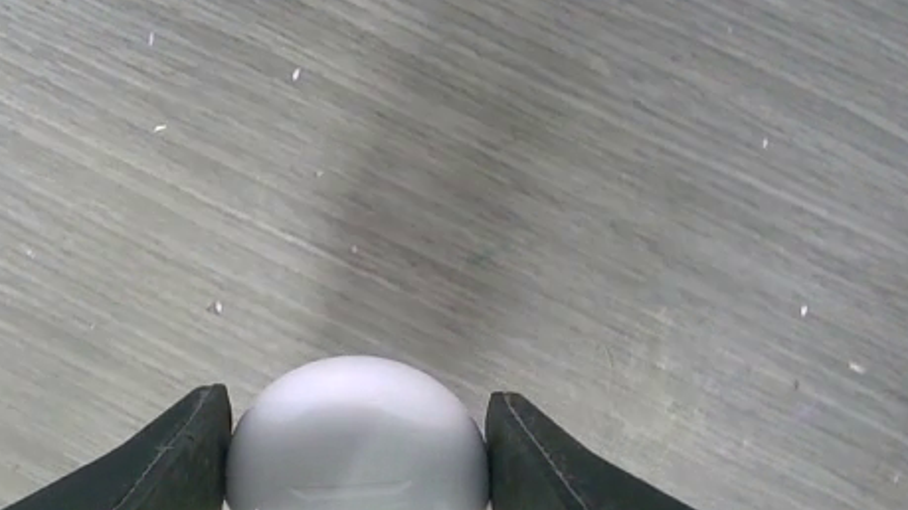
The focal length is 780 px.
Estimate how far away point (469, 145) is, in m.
0.211
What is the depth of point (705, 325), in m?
0.212
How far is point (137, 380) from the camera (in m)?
0.238
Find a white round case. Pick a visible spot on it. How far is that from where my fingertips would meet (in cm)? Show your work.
Where the fingertips would meet: at (357, 408), depth ≈ 14.9 cm
White round case: at (357, 473), depth ≈ 13.4 cm
Forward = object depth - fingertip depth = 13.4 - 14.9 = -1.5 cm
Right of the fingertips ≈ 0.0 cm
Down from the fingertips ≈ 0.9 cm
Straight-line distance = √(forward² + right² + down²) = √((-1.5)² + 0.0² + 0.9²) = 1.7 cm
